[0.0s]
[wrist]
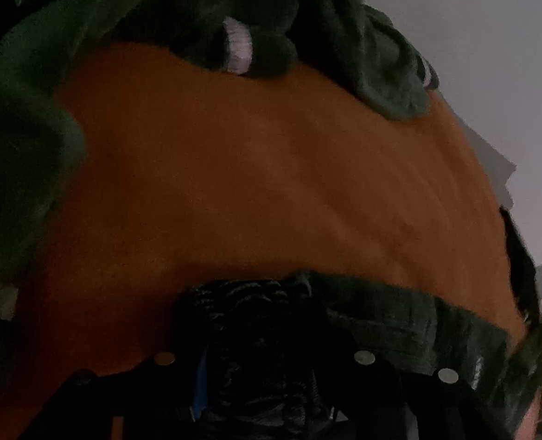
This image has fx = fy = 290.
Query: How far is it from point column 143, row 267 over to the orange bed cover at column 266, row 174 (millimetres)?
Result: About 102 millimeters.
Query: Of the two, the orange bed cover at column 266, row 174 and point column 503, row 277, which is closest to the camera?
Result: The orange bed cover at column 266, row 174, it seems.
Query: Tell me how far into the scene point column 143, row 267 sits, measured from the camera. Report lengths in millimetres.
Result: Maybe 124 millimeters.
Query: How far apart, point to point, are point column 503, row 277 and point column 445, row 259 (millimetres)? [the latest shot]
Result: Best guess: 321 millimeters.
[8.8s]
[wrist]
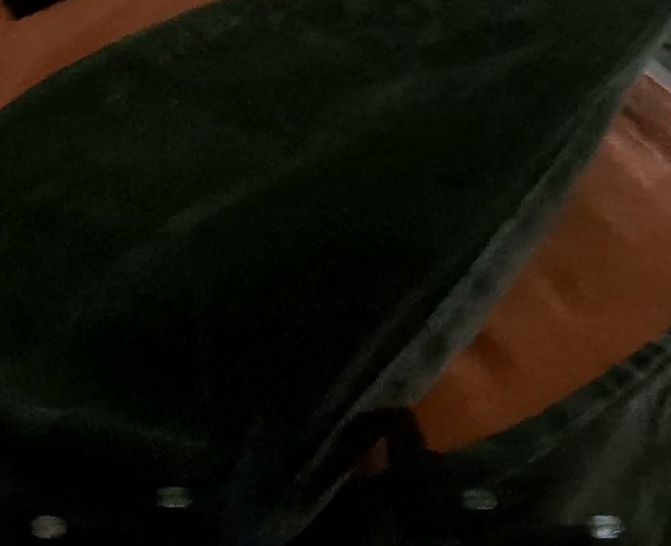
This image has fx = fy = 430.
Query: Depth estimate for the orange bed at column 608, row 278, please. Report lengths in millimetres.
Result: Its depth is about 204 millimeters.
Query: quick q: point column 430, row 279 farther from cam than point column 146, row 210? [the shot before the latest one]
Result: yes
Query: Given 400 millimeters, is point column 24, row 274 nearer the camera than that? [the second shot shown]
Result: yes
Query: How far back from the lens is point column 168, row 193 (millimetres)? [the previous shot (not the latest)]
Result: The camera is 146 millimeters from point column 168, row 193.
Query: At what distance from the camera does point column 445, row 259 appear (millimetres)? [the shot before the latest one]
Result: Depth: 299 millimeters.
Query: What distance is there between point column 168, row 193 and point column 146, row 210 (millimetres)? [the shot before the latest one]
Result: It's about 16 millimeters.
